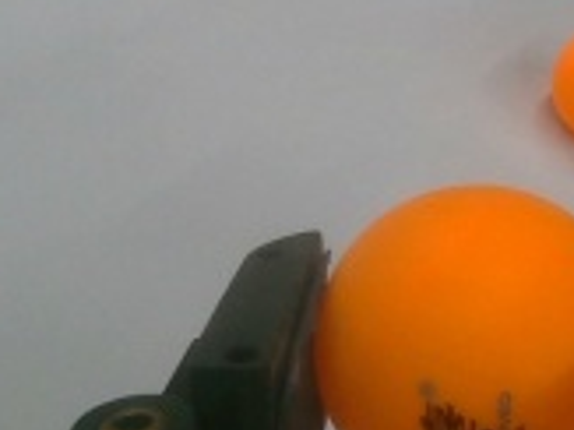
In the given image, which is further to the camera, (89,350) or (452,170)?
(452,170)

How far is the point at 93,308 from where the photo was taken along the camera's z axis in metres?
0.20

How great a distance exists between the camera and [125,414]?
0.07 metres

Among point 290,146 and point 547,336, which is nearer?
point 547,336

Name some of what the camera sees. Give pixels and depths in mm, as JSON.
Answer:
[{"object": "held ball", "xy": [480, 347], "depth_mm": 66}]

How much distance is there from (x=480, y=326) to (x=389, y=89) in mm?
199

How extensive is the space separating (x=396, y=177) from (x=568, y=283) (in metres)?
0.17

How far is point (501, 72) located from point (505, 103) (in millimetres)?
16

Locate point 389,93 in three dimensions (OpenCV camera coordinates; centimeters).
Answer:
(3.5, -4.1, 25.7)

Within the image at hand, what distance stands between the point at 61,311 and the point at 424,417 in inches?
5.58

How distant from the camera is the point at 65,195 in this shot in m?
0.21

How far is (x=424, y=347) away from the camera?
68 mm

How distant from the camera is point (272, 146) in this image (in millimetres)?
235

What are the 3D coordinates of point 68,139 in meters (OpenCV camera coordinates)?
(-0.059, -0.021, 0.224)

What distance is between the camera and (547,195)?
244 mm

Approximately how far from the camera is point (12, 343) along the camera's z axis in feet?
0.62

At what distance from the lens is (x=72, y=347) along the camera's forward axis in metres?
0.19
